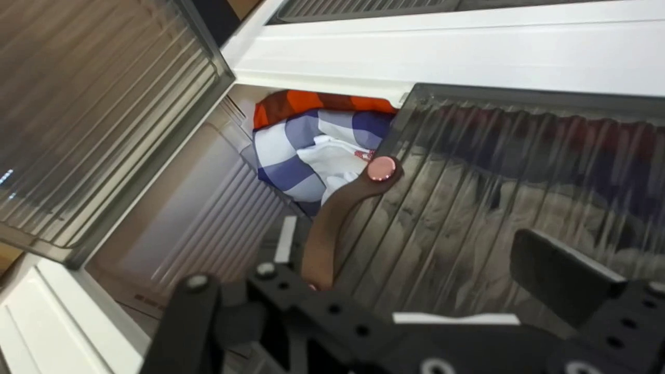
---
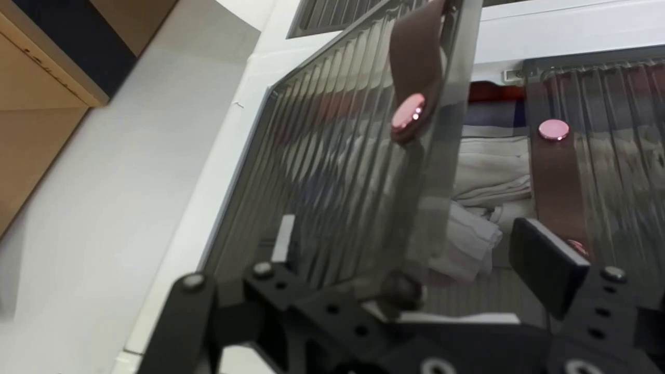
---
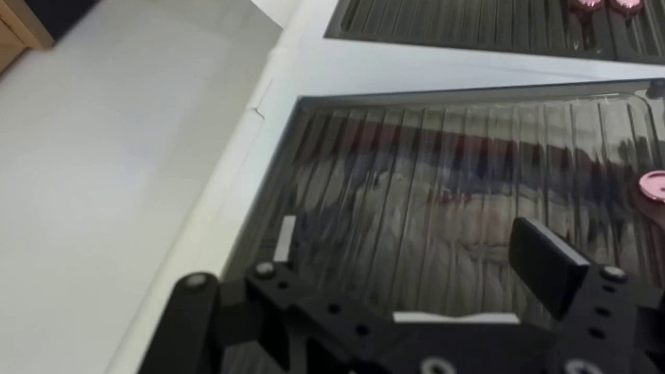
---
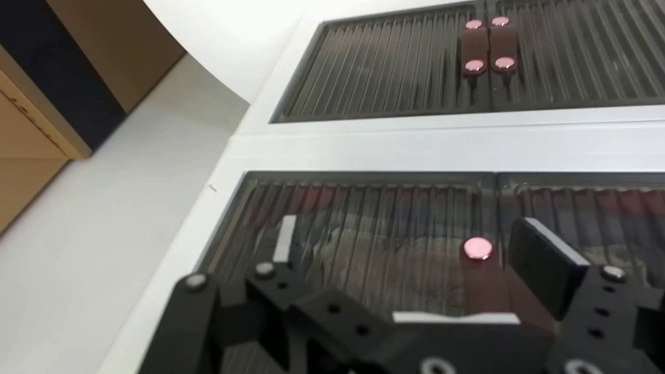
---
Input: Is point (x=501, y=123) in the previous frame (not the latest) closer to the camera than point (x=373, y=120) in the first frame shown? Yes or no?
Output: yes
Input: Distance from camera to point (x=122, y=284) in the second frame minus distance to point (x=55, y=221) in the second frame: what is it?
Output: approximately -5.7 inches
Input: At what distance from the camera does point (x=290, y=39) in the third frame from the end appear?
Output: approximately 14.4 inches
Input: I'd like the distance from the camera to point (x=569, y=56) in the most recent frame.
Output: approximately 12.7 inches
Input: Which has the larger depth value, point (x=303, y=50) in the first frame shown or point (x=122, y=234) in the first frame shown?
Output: point (x=122, y=234) in the first frame shown
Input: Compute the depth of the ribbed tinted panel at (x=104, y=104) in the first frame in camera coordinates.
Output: approximately 10.9 inches
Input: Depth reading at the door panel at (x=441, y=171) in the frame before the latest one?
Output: approximately 8.7 inches
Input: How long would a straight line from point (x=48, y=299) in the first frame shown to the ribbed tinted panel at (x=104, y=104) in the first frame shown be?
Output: approximately 5.6 inches
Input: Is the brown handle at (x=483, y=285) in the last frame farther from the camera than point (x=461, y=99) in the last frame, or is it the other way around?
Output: point (x=461, y=99) in the last frame
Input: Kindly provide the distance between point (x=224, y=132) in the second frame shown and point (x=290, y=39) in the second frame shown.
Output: approximately 4.7 inches
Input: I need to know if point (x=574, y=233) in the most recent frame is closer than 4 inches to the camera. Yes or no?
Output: no
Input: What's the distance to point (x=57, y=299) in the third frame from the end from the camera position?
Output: approximately 27.4 inches
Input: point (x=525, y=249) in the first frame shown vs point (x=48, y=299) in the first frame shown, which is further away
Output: point (x=48, y=299) in the first frame shown
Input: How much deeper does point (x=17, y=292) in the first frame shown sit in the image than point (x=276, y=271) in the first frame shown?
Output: approximately 6.8 inches
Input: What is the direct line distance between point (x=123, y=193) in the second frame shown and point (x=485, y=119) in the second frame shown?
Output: approximately 29.6 inches
